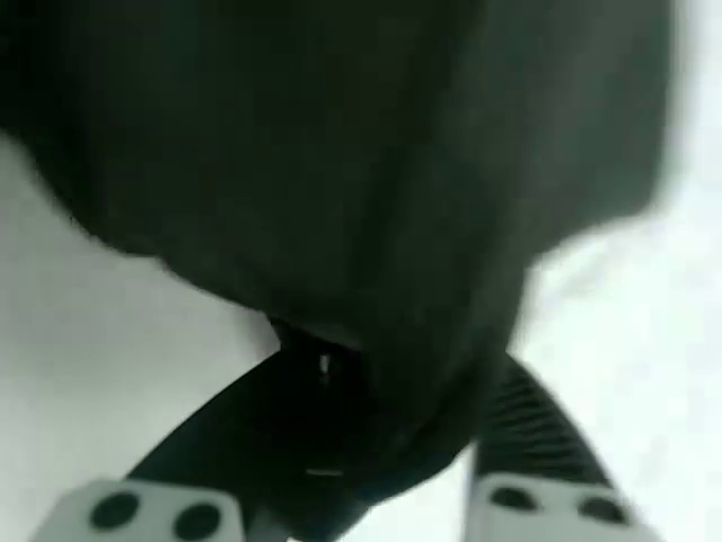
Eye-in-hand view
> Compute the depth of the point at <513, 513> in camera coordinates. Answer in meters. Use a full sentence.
The depth of the point at <513, 513> is 0.073 meters.
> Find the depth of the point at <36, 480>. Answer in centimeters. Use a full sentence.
The depth of the point at <36, 480> is 15.0 centimeters.
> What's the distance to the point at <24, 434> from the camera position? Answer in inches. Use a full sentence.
From the lens, the point at <24, 434> is about 5.6 inches away.
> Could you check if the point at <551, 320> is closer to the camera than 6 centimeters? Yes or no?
No
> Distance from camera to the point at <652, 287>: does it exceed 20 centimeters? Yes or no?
No
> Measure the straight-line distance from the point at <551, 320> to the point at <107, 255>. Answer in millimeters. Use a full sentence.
Between the point at <551, 320> and the point at <107, 255>, the distance is 104 millimeters.
